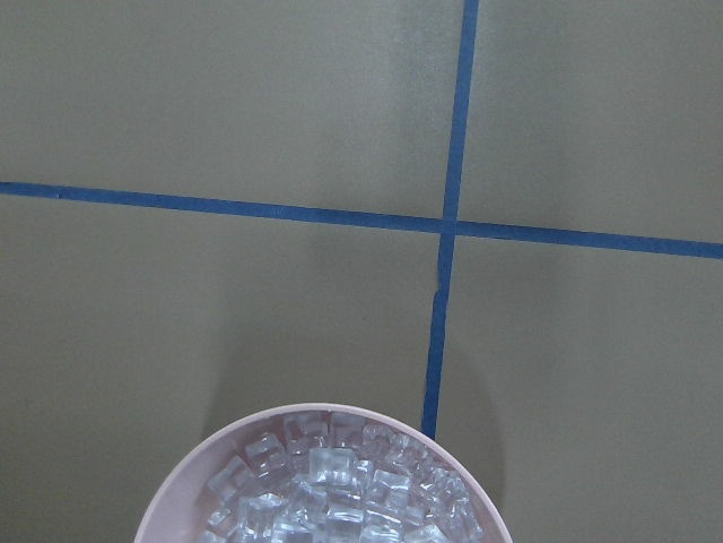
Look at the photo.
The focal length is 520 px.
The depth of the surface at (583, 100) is 0.359 m.
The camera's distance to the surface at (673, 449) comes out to 0.339 m.
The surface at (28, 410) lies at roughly 0.381 m from the camera.
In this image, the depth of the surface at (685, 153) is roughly 0.351 m.
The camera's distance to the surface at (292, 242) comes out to 0.371 m.
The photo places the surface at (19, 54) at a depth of 0.402 m.
